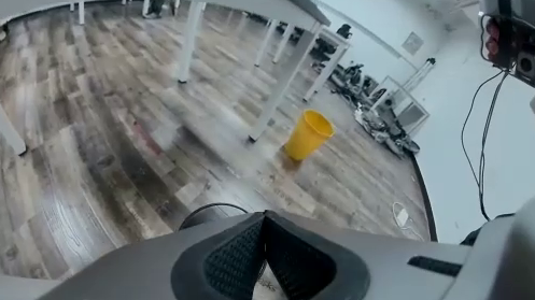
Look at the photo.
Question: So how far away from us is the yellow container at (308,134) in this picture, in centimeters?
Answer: ~92.6 centimeters

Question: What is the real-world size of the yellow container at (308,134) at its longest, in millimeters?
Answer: ~362 millimeters

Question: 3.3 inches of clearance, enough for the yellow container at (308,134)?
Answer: No

